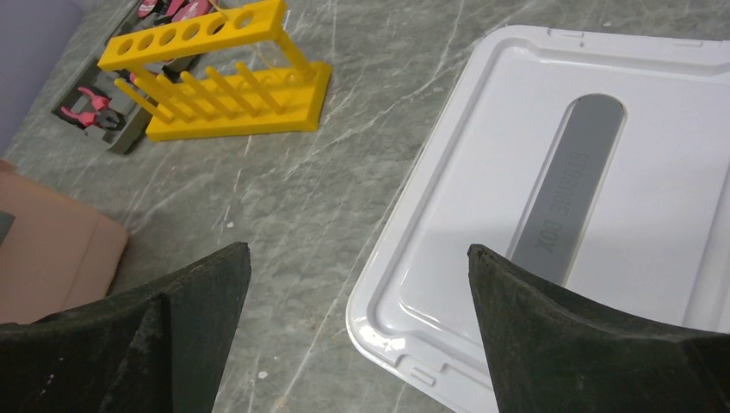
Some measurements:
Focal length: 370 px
Is the white lid at (x=650, y=267) positioned to the left or right of the gripper in this frame?
=> Right.
Say how far the tool tip is from the yellow test-tube rack at (x=267, y=101).
=> Roughly 26.5 cm.
How far in the gripper's pointing direction does the white lid at (x=650, y=267) lie beyond the fingertips?
=> Roughly 2.6 cm.
